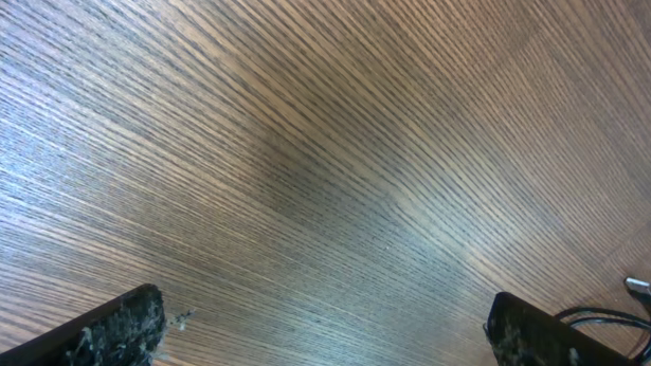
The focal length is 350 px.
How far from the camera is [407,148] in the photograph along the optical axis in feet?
0.489

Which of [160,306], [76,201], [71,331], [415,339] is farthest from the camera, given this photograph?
[415,339]

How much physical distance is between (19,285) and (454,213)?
0.617ft

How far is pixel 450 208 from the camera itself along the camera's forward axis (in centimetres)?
16.9

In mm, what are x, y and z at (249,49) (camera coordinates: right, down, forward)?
(-26, -46, 119)

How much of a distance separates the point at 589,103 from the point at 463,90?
0.072 metres

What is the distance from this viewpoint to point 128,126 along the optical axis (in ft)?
0.393

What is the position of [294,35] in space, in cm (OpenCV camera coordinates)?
(-1.1, -5.2, 12.1)

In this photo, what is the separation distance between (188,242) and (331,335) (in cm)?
9.3

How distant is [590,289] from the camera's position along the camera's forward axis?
22.6 cm

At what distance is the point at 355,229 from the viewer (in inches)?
6.29

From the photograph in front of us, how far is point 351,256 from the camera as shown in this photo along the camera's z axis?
0.545 feet

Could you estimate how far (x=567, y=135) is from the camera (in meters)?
0.168

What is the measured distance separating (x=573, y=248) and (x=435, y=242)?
0.099 metres

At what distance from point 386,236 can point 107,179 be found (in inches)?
4.70

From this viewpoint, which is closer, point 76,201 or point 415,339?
point 76,201

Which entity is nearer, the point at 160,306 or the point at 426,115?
the point at 160,306

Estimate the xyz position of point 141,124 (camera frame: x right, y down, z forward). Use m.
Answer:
(-0.064, -0.021, 0.121)

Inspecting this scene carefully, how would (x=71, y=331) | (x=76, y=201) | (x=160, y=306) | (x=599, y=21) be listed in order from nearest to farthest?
(x=71, y=331) < (x=160, y=306) < (x=76, y=201) < (x=599, y=21)

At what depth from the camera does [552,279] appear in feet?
0.695

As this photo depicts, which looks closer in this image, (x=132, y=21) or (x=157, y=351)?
(x=132, y=21)

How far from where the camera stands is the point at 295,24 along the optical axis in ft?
0.391

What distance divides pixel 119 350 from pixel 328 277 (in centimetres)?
10.2
